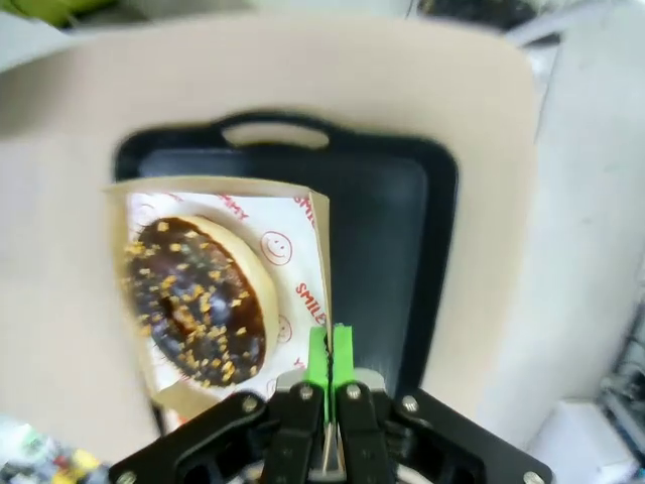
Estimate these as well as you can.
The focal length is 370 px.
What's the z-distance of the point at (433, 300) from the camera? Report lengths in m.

0.30 m.

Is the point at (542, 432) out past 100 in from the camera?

No.

